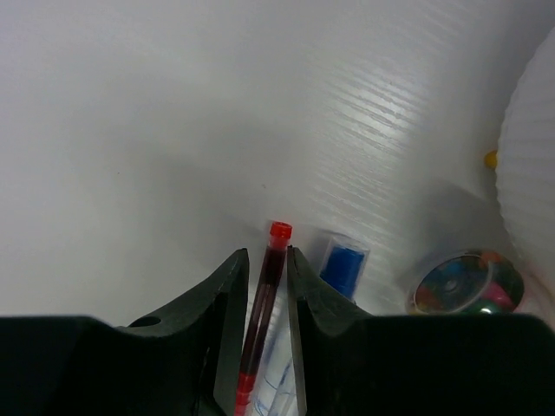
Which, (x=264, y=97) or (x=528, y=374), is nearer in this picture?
(x=528, y=374)

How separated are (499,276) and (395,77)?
0.087m

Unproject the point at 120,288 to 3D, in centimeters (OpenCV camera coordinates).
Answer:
(-7.7, 3.8, 16.6)

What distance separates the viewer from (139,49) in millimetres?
143

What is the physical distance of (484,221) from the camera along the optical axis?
5.93 inches

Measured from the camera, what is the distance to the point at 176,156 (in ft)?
0.498

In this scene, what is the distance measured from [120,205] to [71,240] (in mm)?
31

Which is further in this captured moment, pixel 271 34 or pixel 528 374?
pixel 271 34

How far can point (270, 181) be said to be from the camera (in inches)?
5.99

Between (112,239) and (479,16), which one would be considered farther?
(112,239)

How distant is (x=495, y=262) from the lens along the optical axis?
0.426ft

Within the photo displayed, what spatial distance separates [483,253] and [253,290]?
10.0 centimetres

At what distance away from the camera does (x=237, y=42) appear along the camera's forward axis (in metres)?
0.141

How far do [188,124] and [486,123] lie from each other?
0.127 meters

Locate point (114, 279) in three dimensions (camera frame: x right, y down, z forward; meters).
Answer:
(-0.080, 0.033, 0.165)

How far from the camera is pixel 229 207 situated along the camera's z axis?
0.509 ft

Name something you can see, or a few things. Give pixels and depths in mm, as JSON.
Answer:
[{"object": "thin red pen", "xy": [265, 295], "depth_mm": 158}, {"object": "white cup", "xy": [531, 172], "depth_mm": 108}]

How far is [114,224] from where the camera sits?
159 mm
